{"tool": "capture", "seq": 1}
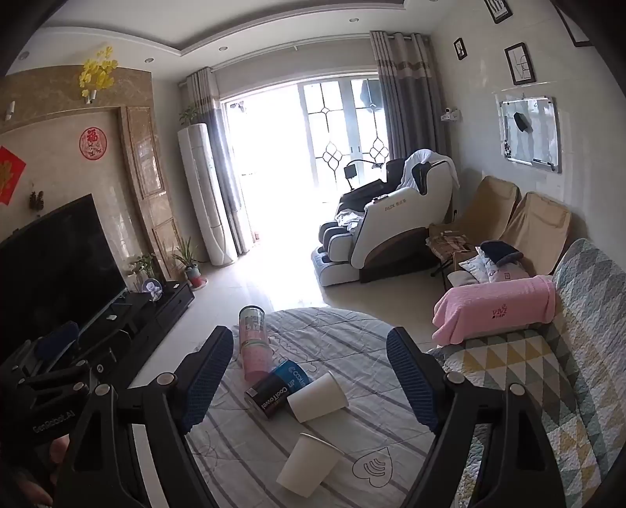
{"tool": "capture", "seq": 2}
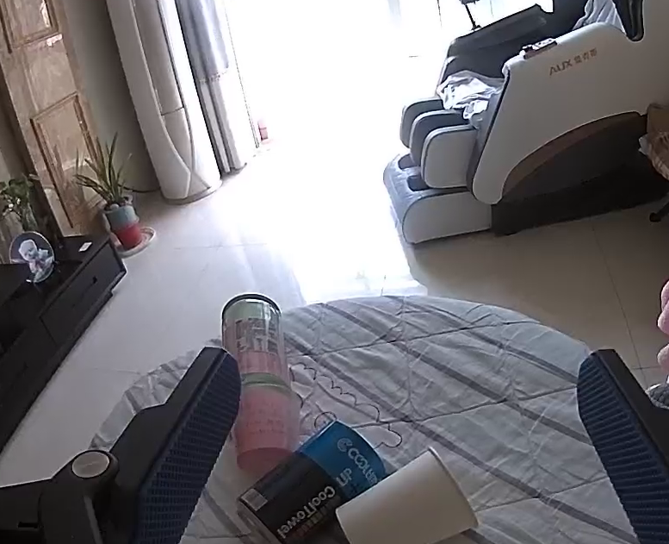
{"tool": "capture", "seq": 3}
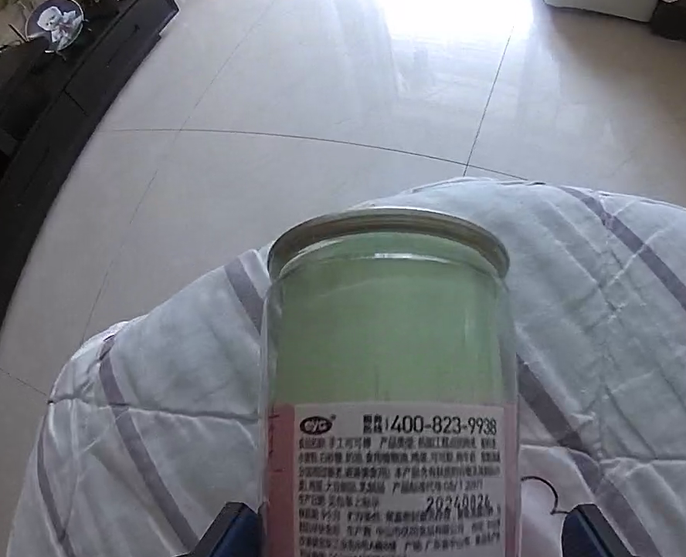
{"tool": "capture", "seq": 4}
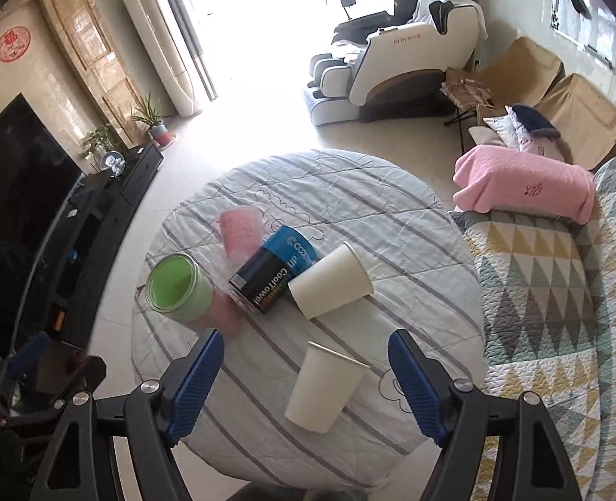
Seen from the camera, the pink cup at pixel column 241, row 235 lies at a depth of 1.2 ft.
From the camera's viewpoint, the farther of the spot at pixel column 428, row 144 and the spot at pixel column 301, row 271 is the spot at pixel column 428, row 144.
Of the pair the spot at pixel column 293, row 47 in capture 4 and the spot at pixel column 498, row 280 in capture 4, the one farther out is the spot at pixel column 293, row 47 in capture 4.
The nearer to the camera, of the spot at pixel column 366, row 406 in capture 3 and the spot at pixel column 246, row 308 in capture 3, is the spot at pixel column 366, row 406 in capture 3.
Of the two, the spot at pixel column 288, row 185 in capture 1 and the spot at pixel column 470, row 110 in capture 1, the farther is the spot at pixel column 288, row 185 in capture 1.
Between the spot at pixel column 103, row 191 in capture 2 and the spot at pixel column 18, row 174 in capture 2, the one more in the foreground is the spot at pixel column 18, row 174 in capture 2.
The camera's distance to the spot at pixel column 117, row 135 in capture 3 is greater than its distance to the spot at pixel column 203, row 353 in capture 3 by 3.8 ft.
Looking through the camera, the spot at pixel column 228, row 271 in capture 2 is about 7.1 ft away.
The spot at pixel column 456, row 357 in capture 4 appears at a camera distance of 0.9 ft.
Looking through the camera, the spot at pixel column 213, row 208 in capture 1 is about 8.4 ft away.
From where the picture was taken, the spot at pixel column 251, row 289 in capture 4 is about 1.0 ft away.
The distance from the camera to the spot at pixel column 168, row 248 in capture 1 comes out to 7.2 ft.
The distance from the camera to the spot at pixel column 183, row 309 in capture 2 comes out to 6.5 ft.
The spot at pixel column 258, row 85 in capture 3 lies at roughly 4.1 ft from the camera.
